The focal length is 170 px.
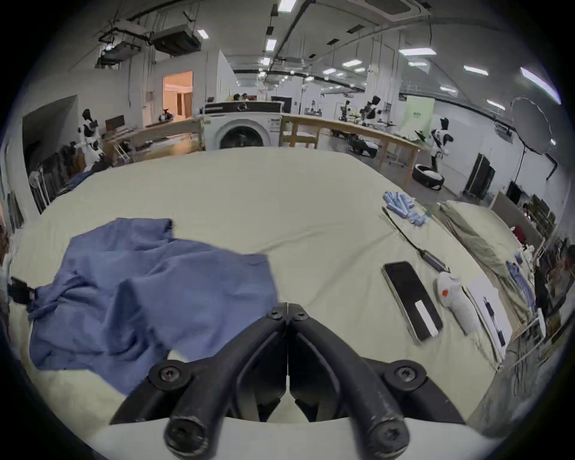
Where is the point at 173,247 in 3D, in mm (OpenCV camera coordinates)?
(-177, 27, 226)

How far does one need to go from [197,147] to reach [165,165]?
0.956m

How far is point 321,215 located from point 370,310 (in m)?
0.220

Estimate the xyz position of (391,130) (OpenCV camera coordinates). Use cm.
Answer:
(261.1, -251.5, 328.4)

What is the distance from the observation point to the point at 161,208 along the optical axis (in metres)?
0.330

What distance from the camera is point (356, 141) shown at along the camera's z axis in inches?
132.81

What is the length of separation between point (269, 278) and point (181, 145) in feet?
6.424

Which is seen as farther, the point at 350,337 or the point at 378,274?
the point at 378,274

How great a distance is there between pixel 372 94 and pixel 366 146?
320.6cm

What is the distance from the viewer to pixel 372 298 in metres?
0.212

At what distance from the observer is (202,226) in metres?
0.296

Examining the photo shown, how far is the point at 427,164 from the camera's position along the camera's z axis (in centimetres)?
272.3

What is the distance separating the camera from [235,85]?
5.071 meters

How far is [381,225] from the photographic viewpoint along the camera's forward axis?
358mm

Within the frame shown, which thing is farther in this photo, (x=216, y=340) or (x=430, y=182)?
(x=430, y=182)

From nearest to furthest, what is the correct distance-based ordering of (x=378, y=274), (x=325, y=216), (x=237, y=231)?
(x=378, y=274)
(x=237, y=231)
(x=325, y=216)

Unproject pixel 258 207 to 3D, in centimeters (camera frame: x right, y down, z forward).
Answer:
(-6.3, -4.8, 36.3)

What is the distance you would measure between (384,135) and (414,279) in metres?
1.593

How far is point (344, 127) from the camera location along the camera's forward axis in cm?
120.2

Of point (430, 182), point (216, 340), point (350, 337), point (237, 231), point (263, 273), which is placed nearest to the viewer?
point (216, 340)

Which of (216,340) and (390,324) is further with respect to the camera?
(390,324)

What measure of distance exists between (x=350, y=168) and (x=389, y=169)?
3083 mm

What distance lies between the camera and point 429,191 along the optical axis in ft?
8.092
